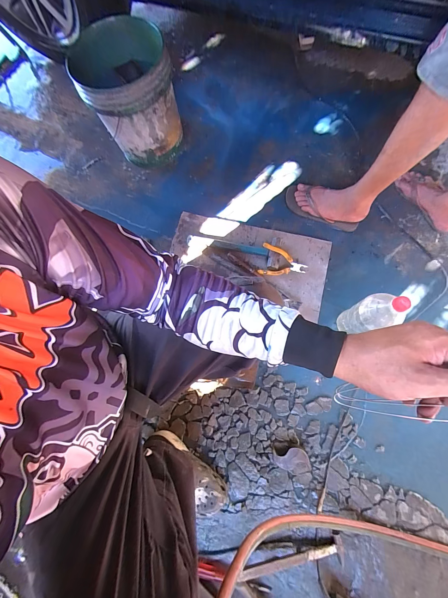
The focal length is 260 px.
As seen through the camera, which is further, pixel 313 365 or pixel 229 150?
pixel 229 150

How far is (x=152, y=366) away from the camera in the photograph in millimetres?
460

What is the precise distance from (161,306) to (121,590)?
0.360 metres

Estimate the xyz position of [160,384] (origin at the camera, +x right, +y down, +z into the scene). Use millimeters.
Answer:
(-111, 150, 462)

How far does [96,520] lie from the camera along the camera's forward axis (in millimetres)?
388

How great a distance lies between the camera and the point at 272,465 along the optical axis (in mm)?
731

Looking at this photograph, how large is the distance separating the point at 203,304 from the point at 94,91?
80.8 centimetres

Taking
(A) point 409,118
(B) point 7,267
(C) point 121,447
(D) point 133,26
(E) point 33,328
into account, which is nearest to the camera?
(B) point 7,267

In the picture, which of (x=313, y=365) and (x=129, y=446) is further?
(x=129, y=446)

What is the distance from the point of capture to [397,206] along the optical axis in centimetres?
93.1

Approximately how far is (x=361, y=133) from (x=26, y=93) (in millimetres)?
1504

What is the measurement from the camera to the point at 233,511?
2.343 feet

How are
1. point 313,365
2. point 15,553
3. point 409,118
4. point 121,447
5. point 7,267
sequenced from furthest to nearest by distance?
1. point 15,553
2. point 409,118
3. point 121,447
4. point 313,365
5. point 7,267

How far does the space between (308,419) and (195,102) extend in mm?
1292

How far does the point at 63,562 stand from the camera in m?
0.357

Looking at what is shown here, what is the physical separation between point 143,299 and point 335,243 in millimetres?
787

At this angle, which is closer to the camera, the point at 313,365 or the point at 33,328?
the point at 33,328

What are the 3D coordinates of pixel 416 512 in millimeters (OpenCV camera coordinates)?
(499, 554, 682)

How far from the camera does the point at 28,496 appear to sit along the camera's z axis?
0.289 meters

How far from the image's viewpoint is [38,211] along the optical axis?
215 millimetres

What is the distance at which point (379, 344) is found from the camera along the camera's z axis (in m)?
0.251

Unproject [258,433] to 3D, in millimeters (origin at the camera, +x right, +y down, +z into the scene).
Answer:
(100, 386, 757)

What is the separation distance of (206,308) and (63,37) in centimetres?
143.9
